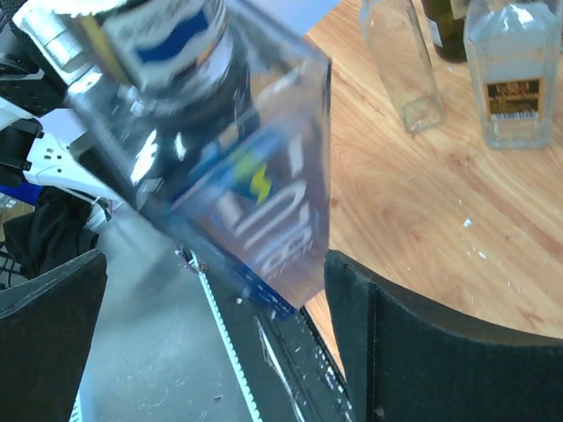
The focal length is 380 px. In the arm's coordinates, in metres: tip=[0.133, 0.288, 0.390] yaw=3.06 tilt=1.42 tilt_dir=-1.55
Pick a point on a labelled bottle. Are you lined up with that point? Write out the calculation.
Labelled bottle: at (514, 30)
Going straight down, the gripper lands at: (409, 367)
Offset right in the image ~ 0.168 m
Offset up in the image ~ 0.220 m
Image right, in the arm's axes = (cos(yaw), sin(yaw)) = (cos(3.06), sin(3.06)) = (-0.997, 0.082)
Image up, in the arm's axes = (-sin(yaw), cos(yaw)) = (-0.082, -0.997)
Move = offset right * image right + offset up * image up = 0.168 * (-0.997, 0.082) + 0.220 * (-0.082, -0.997) = (-0.186, -0.206) m
New position = tip + move = (0.133, 0.288) + (-0.186, -0.206) = (-0.053, 0.082) m
Distance to move = sqrt((-0.186)**2 + (-0.206)**2) = 0.278 m
Lined up (within 0.02 m)? 0.278 >= 0.02, so no
